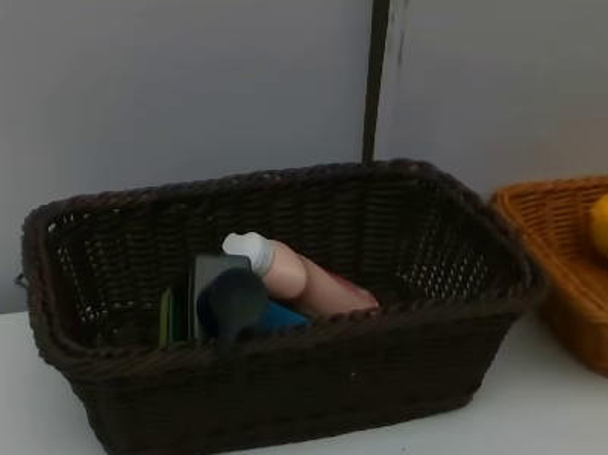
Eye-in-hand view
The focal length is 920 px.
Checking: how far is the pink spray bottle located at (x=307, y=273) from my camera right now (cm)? Close to 60.4 cm.
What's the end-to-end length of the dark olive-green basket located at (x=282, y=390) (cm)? Maybe 30.1 cm.
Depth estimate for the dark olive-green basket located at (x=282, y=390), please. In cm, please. The camera is 54.1 cm from the dark olive-green basket located at (x=282, y=390).
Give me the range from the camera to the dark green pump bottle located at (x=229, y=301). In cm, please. I'd estimate 50.0 cm.
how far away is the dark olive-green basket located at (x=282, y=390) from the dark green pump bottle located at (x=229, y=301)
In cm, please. Approximately 7.3 cm.
